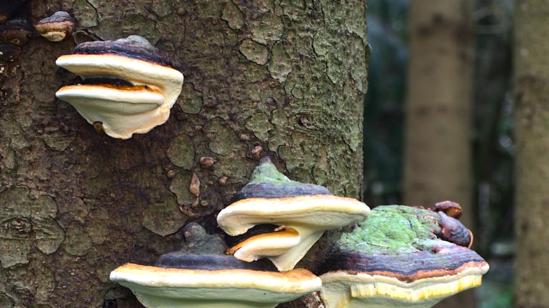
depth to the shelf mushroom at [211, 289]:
0.724 metres
